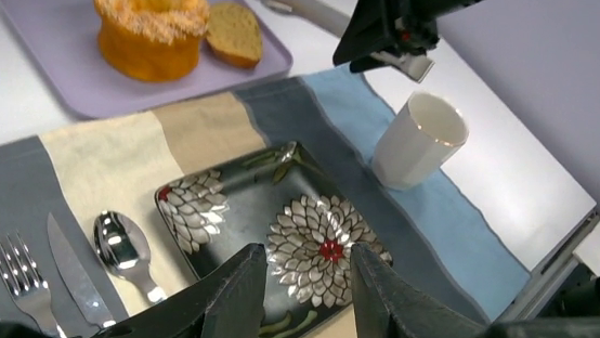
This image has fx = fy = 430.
The longest side of the white cup seen at x=420, y=137 is approximately 12.4 cm.
For the white cup seen at x=420, y=137, the width is 7.7 cm.
The z-distance from the camera to the dark floral plate seen at x=222, y=220 is 42.5 cm.
